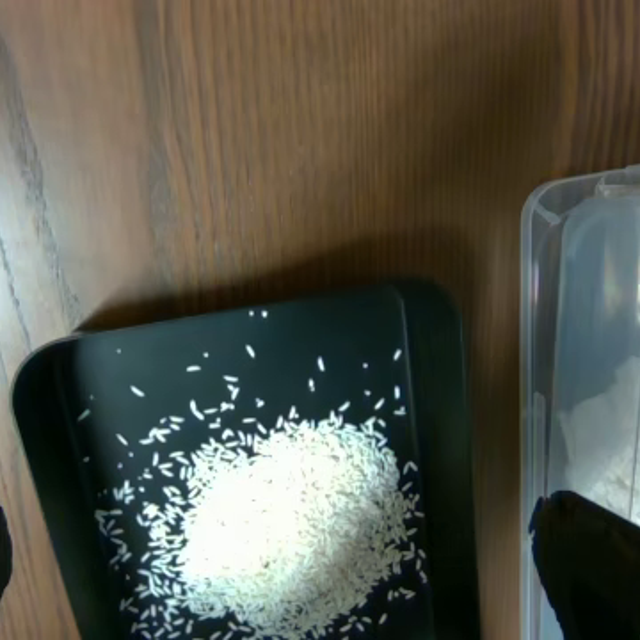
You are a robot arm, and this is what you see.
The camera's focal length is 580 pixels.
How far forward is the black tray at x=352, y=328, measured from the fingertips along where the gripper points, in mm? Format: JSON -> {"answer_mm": 180}
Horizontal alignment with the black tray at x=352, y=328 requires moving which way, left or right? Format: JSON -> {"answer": "right"}
